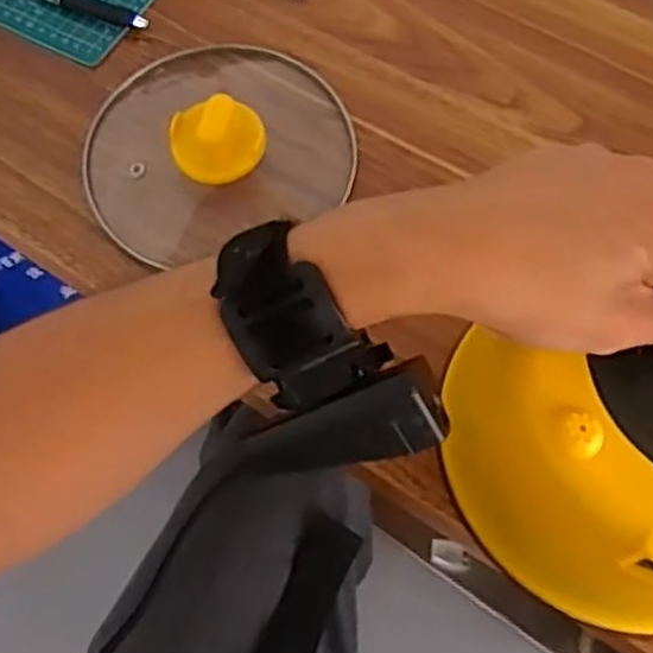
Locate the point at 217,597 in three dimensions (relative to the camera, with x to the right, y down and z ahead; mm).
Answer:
(-73, 174, 555)

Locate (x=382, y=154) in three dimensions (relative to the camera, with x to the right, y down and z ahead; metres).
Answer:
(0.033, -0.104, 0.487)

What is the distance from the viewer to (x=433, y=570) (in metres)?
1.083

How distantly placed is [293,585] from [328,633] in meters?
0.043

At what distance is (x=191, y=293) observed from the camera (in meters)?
0.275

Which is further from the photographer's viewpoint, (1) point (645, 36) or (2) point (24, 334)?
(1) point (645, 36)

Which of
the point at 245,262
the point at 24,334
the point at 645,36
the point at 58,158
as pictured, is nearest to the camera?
the point at 245,262

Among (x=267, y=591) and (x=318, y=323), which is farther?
(x=267, y=591)

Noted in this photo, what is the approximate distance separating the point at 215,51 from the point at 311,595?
36.6 cm

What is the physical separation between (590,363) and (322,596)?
1.051 feet

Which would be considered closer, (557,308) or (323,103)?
(557,308)

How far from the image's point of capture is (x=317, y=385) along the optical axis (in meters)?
0.296

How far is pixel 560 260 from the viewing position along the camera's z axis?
265mm

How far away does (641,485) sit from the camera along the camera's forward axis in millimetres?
300

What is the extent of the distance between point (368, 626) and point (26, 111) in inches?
31.41

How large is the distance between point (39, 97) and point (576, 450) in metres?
0.382

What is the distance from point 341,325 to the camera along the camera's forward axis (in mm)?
272

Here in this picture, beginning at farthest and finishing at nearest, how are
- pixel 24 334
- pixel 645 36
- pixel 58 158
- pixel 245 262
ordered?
pixel 645 36
pixel 58 158
pixel 24 334
pixel 245 262

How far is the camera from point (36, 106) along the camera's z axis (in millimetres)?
497

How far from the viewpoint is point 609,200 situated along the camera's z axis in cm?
27.6

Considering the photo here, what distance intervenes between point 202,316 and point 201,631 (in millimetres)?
339

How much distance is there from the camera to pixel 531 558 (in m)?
0.409

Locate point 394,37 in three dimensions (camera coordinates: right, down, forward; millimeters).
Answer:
(44, -189, 521)
